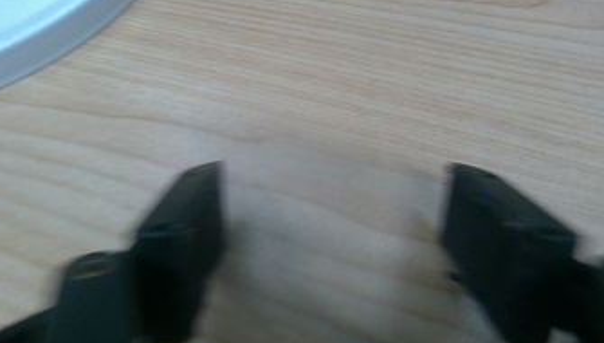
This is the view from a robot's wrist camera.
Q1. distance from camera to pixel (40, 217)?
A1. 10.9 cm.

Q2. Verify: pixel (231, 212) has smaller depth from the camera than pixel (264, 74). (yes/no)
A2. Yes.

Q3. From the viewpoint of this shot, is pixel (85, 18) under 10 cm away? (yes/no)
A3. No.

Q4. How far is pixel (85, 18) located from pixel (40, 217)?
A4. 7.4 cm.

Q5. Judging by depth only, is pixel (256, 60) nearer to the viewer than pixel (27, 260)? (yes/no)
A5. No.

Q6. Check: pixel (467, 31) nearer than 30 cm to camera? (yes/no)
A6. Yes.

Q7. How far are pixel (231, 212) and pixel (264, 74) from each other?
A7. 5.2 cm.

